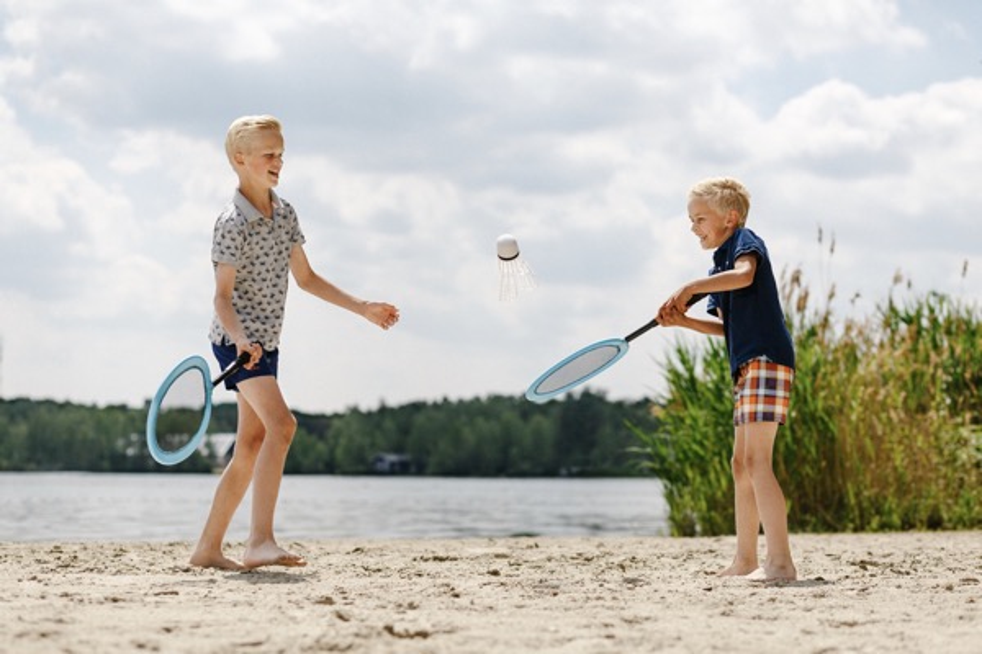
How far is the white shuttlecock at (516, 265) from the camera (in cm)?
640.6
